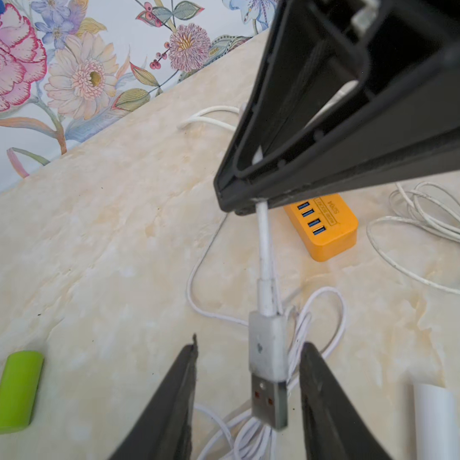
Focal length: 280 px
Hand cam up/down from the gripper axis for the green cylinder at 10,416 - down
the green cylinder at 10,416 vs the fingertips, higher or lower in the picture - lower
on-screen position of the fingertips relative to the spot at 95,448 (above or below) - above
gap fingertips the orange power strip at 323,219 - 19.2 centimetres
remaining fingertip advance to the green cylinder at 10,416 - 7.5 centimetres
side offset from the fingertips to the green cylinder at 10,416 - left: 20.4 centimetres
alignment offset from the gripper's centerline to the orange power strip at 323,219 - right: 7.0 centimetres / down: 5.0 centimetres
